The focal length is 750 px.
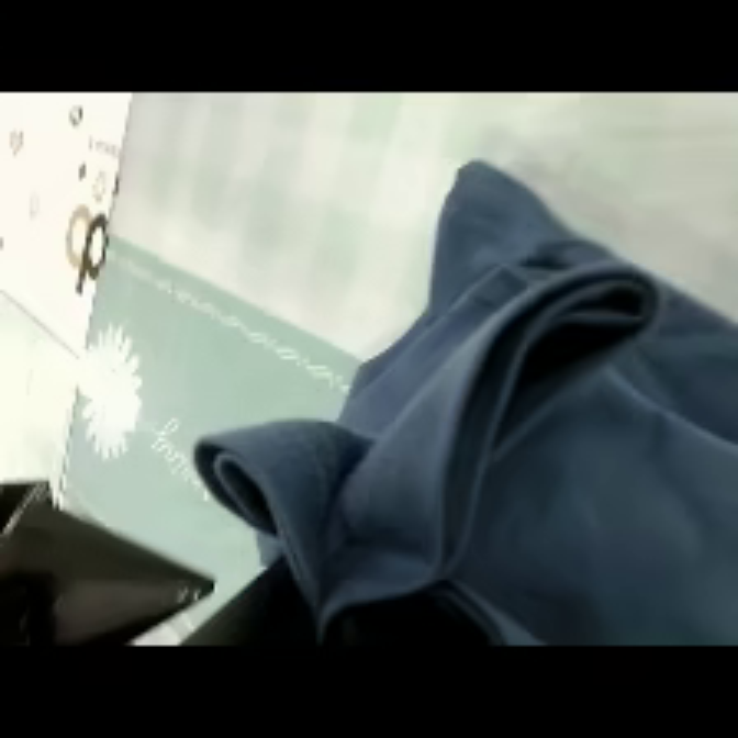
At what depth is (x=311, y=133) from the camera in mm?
473

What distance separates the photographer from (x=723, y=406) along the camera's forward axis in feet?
0.939

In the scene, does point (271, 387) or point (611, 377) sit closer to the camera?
point (611, 377)

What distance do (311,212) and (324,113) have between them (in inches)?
2.33

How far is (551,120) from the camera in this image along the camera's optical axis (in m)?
0.345

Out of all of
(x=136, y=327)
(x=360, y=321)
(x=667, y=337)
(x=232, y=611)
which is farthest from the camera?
(x=136, y=327)

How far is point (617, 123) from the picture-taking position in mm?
321

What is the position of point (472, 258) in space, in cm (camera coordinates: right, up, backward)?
(7.3, 7.3, -36.4)

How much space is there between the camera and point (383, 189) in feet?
1.402

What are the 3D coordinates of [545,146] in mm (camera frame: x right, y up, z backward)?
(104, 121, -348)

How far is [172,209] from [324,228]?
18.7cm

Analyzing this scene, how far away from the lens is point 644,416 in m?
0.293

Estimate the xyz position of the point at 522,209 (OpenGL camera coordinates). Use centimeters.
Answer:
(9.3, 9.3, -35.0)

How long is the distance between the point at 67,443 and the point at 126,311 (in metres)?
0.181

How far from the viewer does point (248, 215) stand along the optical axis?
0.526 m

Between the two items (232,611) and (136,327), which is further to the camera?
(136,327)

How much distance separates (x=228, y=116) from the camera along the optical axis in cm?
54.1

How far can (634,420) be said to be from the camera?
0.294 metres

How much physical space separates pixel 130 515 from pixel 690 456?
493 mm

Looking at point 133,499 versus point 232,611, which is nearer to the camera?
point 232,611

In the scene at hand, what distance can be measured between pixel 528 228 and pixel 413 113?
110 millimetres

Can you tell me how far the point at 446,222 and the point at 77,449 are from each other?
502 millimetres

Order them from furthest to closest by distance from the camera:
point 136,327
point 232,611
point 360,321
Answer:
point 136,327 > point 360,321 > point 232,611
